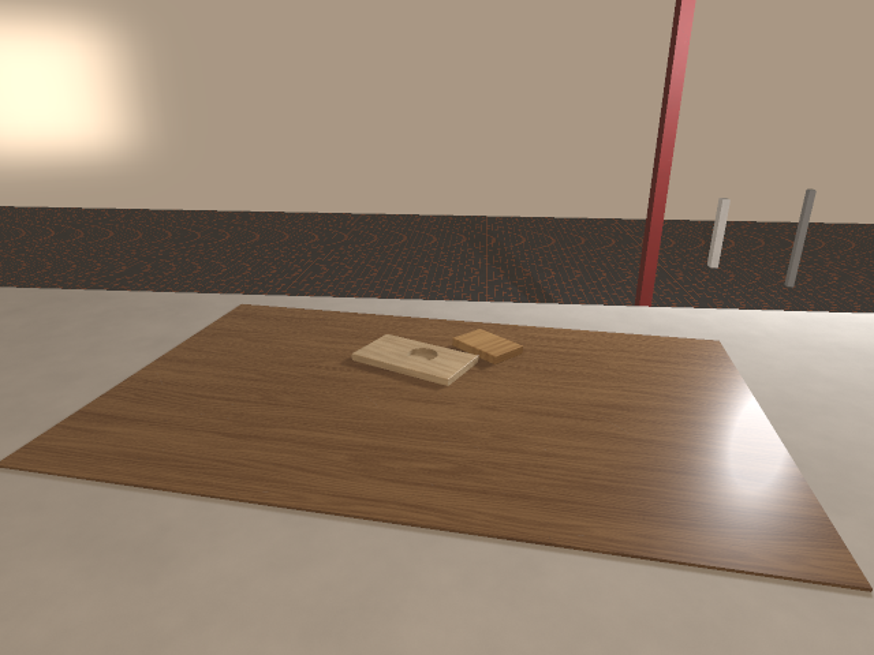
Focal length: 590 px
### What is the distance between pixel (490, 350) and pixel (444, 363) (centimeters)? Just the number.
6

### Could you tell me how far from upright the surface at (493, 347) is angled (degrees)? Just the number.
89

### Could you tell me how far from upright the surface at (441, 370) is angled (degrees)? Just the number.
88

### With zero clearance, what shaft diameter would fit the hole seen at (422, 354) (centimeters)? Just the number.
4

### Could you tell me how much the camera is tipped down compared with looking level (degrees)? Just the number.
22

